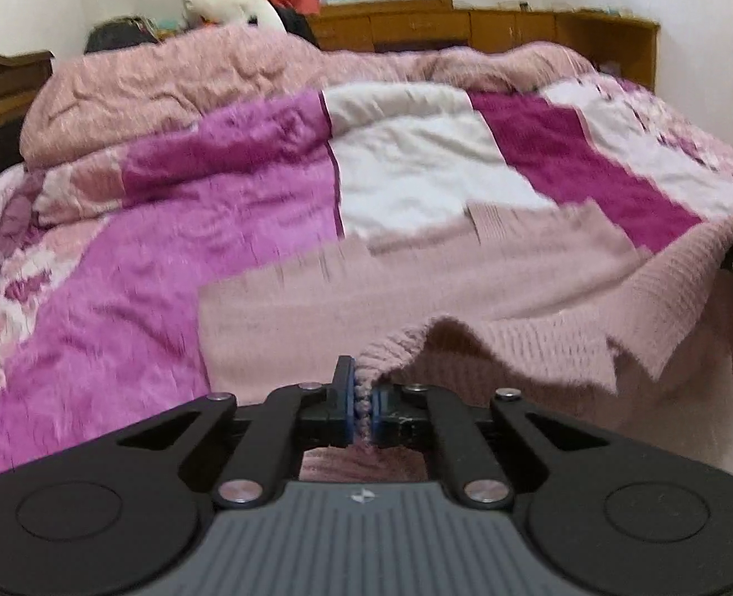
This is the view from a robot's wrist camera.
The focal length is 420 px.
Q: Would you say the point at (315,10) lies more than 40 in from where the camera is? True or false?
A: True.
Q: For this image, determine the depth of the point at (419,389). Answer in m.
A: Roughly 0.111 m.
